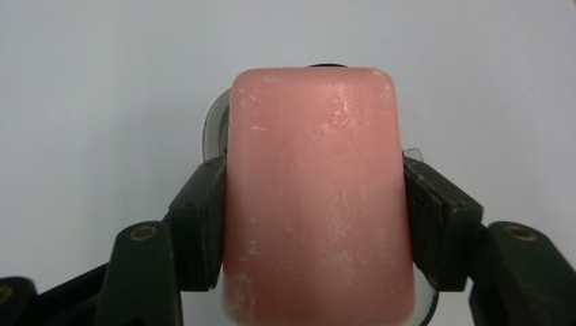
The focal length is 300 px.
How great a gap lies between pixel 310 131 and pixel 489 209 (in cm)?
15.7

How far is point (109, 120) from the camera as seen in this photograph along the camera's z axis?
0.605 feet

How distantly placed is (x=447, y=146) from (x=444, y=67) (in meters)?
0.06

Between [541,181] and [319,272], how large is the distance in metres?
0.19

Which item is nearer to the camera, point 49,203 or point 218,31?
point 49,203

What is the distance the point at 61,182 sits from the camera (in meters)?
0.17

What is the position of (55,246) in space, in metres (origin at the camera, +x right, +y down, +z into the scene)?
(-0.130, 0.047, 0.164)

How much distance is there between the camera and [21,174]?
17.3cm

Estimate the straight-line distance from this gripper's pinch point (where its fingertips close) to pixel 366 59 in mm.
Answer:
129

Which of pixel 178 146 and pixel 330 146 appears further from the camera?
pixel 178 146

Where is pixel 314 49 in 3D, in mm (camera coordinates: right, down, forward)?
(19, -78, 204)

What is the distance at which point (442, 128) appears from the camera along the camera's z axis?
0.631 ft

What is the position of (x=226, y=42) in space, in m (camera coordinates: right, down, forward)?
(-0.042, -0.083, 0.203)

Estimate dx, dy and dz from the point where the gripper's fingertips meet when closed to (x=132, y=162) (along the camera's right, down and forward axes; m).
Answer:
(-0.103, -0.007, 0.065)

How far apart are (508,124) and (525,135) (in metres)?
0.01

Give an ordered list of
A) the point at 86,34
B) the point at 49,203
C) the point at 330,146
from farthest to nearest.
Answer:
1. the point at 86,34
2. the point at 49,203
3. the point at 330,146

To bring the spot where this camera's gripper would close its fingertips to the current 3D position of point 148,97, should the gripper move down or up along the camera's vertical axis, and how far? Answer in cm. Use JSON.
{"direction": "up", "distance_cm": 4.9}

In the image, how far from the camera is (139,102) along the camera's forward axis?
18.8cm

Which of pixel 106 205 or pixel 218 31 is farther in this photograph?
pixel 218 31

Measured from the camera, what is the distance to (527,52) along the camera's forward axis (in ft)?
0.69

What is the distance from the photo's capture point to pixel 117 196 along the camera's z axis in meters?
0.17

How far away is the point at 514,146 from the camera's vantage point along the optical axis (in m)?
0.19

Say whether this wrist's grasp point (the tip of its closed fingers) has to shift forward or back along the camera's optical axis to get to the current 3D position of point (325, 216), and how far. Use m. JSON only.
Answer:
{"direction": "back", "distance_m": 0.033}

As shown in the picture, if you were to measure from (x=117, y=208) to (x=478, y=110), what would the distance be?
236 mm

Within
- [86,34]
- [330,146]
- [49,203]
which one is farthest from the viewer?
[86,34]

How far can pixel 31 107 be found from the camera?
185 millimetres
